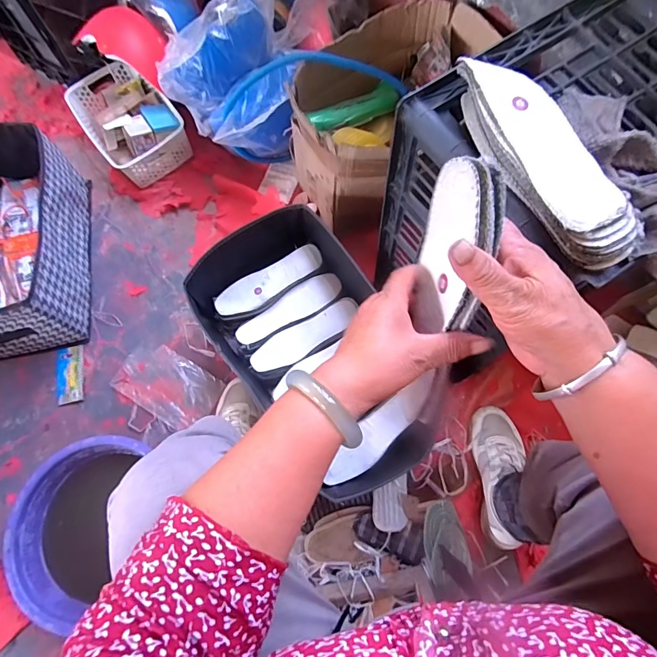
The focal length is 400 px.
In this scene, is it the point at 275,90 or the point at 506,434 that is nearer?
the point at 506,434

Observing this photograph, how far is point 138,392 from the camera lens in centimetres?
82.7

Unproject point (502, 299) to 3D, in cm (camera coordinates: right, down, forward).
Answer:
(10.8, -1.8, 25.0)

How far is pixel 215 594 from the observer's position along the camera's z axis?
9.36 inches

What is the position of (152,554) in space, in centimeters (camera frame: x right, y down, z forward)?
(-11.1, 14.3, 25.0)

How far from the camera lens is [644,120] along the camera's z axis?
422 mm

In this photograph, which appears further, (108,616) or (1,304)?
(1,304)

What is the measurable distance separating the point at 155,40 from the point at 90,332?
680mm

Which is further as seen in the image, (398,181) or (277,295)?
(277,295)

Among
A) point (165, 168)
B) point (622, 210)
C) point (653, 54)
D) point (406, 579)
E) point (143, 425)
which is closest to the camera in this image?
point (622, 210)

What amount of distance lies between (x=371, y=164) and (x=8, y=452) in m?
0.913

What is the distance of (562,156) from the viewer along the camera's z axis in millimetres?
362

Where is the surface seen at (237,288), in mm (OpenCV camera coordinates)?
(-180, -77, 797)

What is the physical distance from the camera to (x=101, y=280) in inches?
35.85

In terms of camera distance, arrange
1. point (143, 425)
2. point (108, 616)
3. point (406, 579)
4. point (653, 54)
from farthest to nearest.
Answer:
point (143, 425)
point (406, 579)
point (653, 54)
point (108, 616)

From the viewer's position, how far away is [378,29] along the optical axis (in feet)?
2.490

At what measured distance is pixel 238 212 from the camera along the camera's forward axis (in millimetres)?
953

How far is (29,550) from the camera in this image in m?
0.671

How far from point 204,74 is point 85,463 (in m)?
0.772

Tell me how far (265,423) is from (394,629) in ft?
0.536

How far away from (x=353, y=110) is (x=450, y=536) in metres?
0.805

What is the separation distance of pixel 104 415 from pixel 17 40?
98.0 centimetres

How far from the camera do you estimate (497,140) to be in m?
0.376
